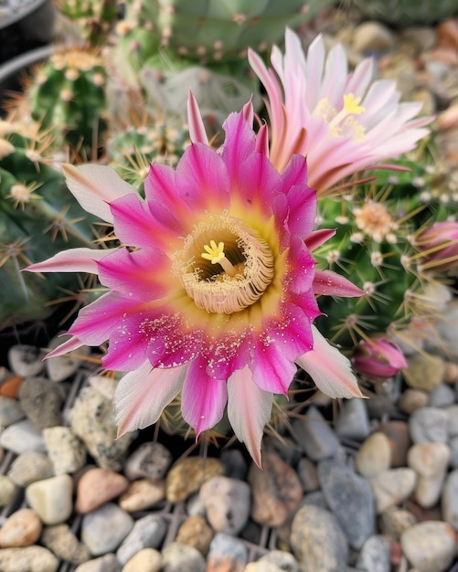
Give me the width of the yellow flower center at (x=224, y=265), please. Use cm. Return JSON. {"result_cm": 2.6}
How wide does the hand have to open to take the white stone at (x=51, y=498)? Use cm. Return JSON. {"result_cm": 1.7}
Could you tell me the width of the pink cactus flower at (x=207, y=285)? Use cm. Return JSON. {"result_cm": 10.0}
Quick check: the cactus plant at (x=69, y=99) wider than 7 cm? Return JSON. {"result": false}
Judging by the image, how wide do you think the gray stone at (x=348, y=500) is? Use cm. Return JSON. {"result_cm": 1.6}
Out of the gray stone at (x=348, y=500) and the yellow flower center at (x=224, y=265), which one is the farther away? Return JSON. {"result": "gray stone"}
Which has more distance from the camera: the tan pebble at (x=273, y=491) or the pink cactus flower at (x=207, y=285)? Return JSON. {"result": "tan pebble"}
